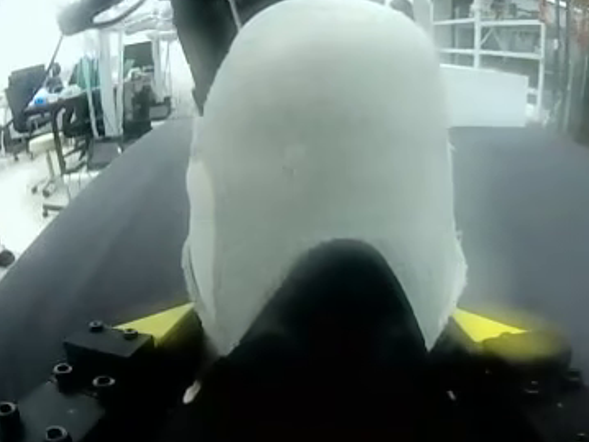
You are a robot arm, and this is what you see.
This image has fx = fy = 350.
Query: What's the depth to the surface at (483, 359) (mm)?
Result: 72mm
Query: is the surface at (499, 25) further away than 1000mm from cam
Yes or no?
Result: Yes
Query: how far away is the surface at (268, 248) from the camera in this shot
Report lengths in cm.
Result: 7.7cm
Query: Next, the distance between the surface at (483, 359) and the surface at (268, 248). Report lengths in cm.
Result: 6.0cm
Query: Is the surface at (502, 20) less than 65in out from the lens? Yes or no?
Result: No
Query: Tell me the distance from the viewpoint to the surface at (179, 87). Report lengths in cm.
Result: 363.6cm
